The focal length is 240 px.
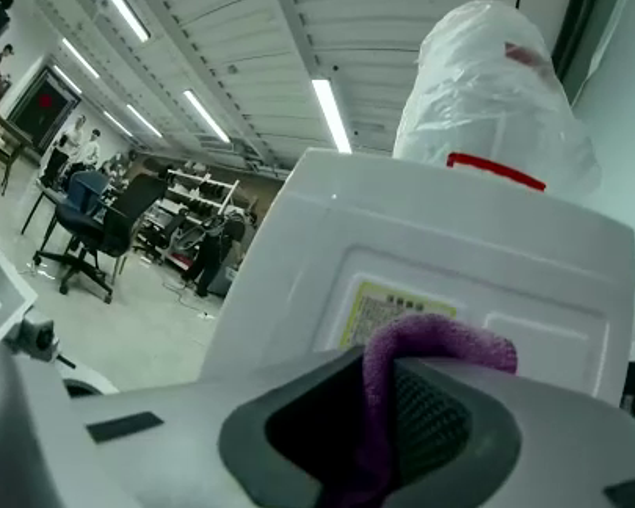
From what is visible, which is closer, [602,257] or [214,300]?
[602,257]

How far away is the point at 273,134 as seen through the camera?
12.381 feet

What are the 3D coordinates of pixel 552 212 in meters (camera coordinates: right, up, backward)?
(0.146, 0.023, -0.101)

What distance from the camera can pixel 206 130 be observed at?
4.331 m

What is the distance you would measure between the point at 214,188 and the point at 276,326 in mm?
4851

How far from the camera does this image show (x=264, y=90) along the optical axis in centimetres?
284.4

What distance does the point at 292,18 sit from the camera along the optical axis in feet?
5.315

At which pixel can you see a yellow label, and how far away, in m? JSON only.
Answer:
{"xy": [372, 311], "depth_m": 0.131}

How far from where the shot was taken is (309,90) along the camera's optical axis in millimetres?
2518

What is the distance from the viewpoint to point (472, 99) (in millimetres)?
180

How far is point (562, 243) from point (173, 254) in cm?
493.3

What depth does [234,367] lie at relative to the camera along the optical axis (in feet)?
0.502

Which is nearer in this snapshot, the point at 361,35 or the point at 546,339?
the point at 546,339

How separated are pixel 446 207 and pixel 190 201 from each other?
5152mm

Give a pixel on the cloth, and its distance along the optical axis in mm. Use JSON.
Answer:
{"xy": [377, 402], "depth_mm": 92}

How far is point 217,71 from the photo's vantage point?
282.3 centimetres

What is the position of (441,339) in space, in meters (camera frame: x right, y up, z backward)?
(0.050, -0.037, -0.089)

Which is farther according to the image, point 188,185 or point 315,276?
point 188,185

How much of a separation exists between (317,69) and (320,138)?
1.218 meters
